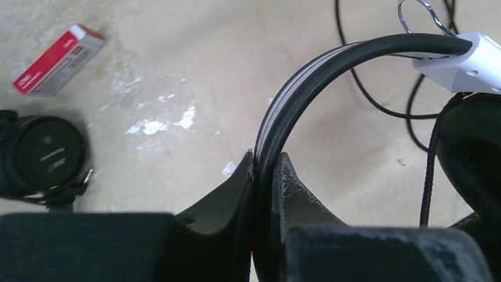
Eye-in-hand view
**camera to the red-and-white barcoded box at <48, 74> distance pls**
Approximately 280 millimeters.

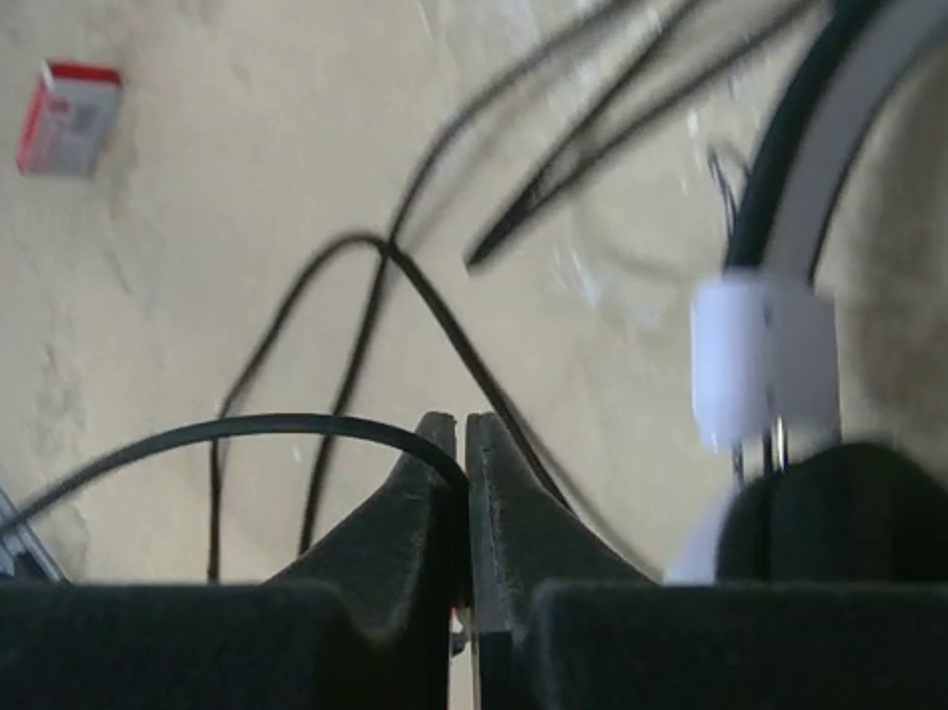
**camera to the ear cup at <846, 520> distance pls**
Approximately 146 millimeters.

